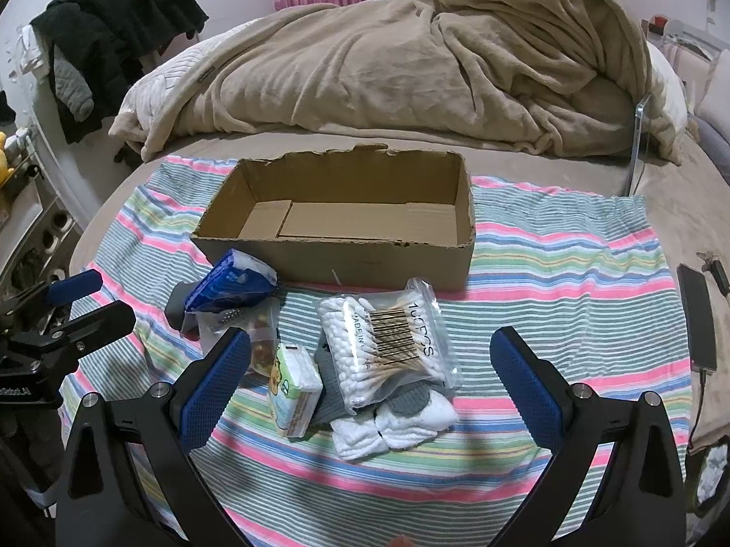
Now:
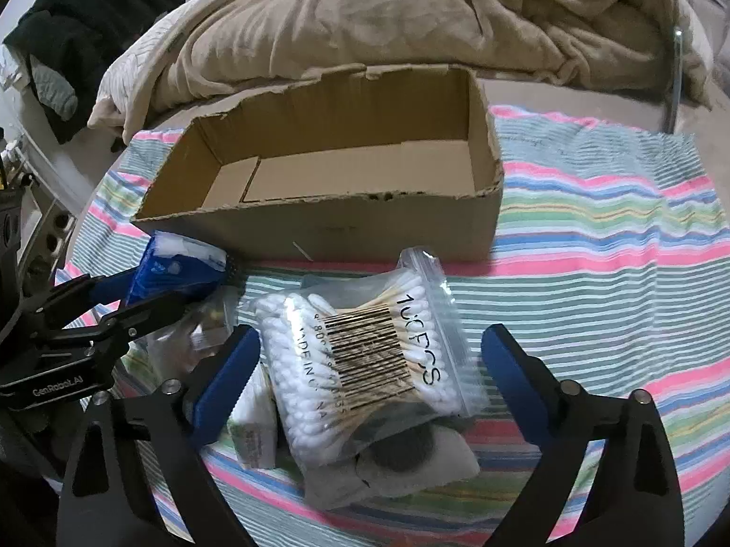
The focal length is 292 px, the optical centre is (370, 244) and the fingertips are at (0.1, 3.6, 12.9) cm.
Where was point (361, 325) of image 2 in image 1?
[389, 317]
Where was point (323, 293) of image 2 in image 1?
[367, 298]
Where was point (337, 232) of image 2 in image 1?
[369, 264]
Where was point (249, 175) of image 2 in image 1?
[284, 214]
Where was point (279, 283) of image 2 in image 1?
[314, 298]
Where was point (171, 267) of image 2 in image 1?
[240, 277]
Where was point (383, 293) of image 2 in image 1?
[399, 303]
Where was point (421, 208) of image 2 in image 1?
[423, 253]
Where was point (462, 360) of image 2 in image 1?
[446, 353]
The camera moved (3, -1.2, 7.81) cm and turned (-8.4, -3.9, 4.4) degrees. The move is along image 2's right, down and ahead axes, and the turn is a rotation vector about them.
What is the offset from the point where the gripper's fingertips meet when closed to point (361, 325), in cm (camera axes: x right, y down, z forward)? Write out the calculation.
Match in image 1: (389, 317)
Lens distortion: small
Corrected for the turn = (389, 317) rotated by (8.4, 3.9, -4.4) degrees = (412, 271)
Shift in y = 271 - 325 = -54 px
Pixels from centre = 271 - 244 = 27 px
Depth = (focal length · move down - pixels from centre · move ahead) / shift = (292 · (-1.2) - 27 · 7.81) / (-54) = (-350.4 - 210.87) / (-54) = -561.27 / (-54) = 10.4 cm
Right of the camera = (x - centre x) · depth / focal length = (361 - 370) · 10.4 / 292 = -0.3 cm
Down from the camera = (y - centre y) · depth / focal length = (325 - 244) · 10.4 / 292 = 2.9 cm
Offset = (right, down, depth) - fingertips = (-0.3, 2.9, 10.4) - (0.1, 3.6, 12.9) = (-0.4, -0.7, -2.5) cm
Between the fingers? maybe
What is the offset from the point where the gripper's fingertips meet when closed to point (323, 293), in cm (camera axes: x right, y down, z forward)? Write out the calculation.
Match in image 1: (367, 298)
Lens distortion: small
Corrected for the turn = (367, 298) rotated by (8.4, 3.9, -4.4) degrees = (389, 254)
Shift in x = 389 - 323 = 66 px
Pixels from centre = 389 - 370 = 19 px
Depth = (focal length · move right - pixels from centre · move ahead) / shift = (292 · 3 - 19 · 7.81) / 66 = (876 - 148.39) / 66 = 727.61 / 66 = 11.0 cm
Right of the camera = (x - centre x) · depth / focal length = (323 - 370) · 11.0 / 292 = -1.8 cm
Down from the camera = (y - centre y) · depth / focal length = (293 - 244) · 11.0 / 292 = 1.8 cm
Offset = (right, down, depth) - fingertips = (-1.8, 1.8, 11.0) - (0.1, 3.6, 12.9) = (-1.9, -1.8, -1.9) cm
Between the fingers? no
